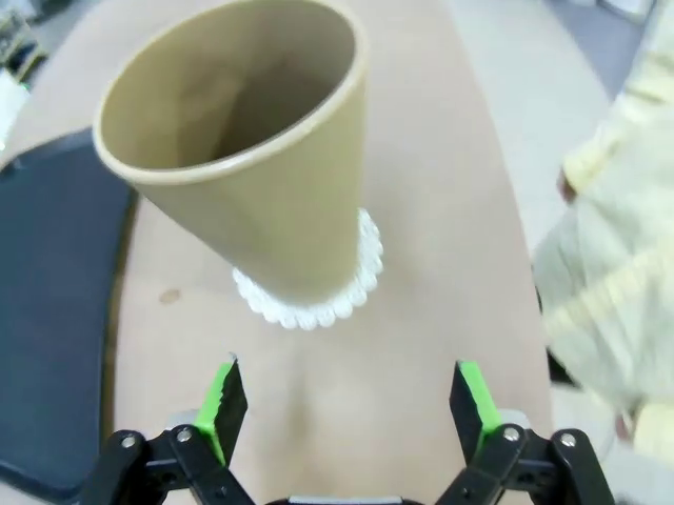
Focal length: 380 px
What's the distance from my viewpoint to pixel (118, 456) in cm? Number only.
8.4
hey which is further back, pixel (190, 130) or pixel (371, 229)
pixel (371, 229)
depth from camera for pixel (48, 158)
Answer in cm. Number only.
31.8
